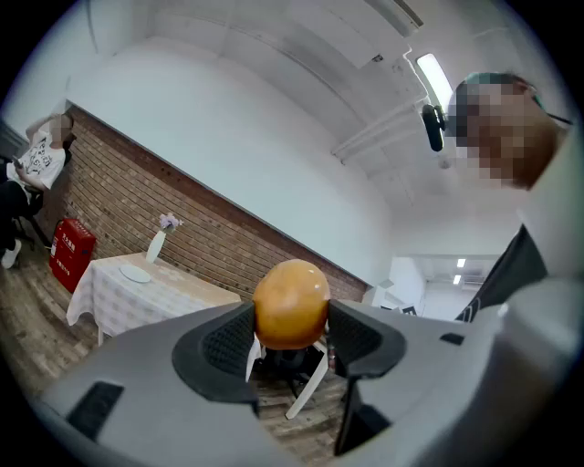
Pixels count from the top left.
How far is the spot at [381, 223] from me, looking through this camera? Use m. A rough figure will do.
2.4 m

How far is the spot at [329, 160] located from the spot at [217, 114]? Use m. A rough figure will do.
1.5 m

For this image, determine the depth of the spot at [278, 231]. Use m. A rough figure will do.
1.4 m

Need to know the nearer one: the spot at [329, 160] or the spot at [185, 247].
the spot at [185, 247]

